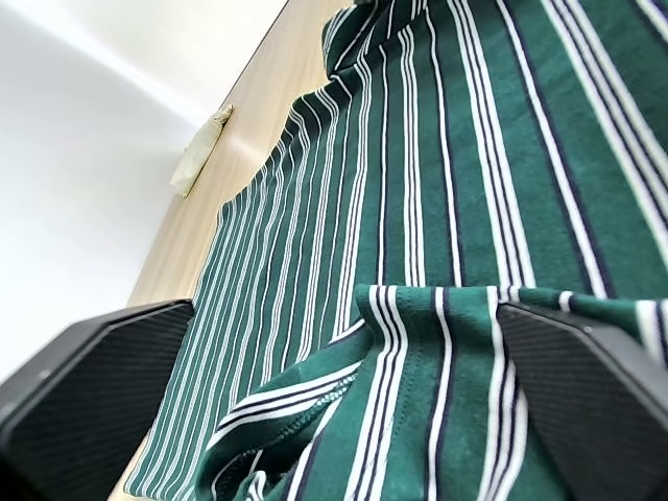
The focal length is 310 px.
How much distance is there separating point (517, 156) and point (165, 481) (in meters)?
0.302

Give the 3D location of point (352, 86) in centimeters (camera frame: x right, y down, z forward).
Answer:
(1.1, -14.8, 25.3)

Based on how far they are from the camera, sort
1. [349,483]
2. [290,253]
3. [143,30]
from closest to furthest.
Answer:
[349,483] < [290,253] < [143,30]

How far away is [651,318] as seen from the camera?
71 millimetres

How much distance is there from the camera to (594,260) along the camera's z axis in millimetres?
91

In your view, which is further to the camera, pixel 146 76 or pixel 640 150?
pixel 146 76

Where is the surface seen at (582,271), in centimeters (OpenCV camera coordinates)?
(7.1, 0.0, 9.2)

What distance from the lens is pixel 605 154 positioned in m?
0.099

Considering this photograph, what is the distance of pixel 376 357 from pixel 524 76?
5.21 inches

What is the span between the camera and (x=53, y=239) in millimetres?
646

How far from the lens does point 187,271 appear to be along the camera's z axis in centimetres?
44.0

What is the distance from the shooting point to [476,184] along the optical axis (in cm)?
13.1

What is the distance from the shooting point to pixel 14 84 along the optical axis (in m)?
0.651

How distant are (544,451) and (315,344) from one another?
108 mm

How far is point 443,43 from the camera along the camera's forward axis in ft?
0.606

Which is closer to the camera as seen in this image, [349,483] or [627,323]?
[627,323]

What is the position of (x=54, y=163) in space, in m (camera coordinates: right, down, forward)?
(-0.610, -0.232, 0.675)

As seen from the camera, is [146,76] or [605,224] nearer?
[605,224]

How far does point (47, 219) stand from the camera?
0.646 m

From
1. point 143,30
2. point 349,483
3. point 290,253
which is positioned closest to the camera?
point 349,483

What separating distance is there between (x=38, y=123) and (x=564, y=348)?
97.6 cm

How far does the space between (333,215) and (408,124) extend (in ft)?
0.230

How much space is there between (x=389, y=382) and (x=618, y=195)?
9.2 cm
